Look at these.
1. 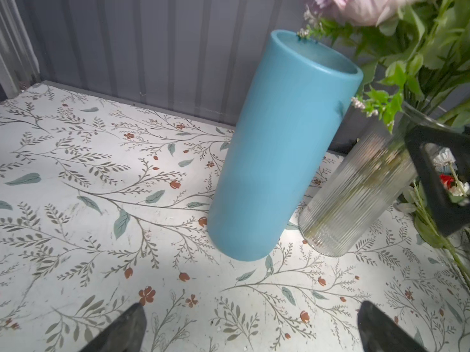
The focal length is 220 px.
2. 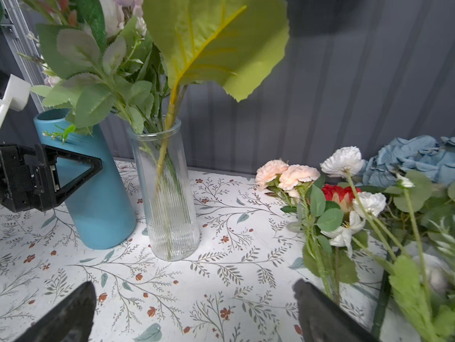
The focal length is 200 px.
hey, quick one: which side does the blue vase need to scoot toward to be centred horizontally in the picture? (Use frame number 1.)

left

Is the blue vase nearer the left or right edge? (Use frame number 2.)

left

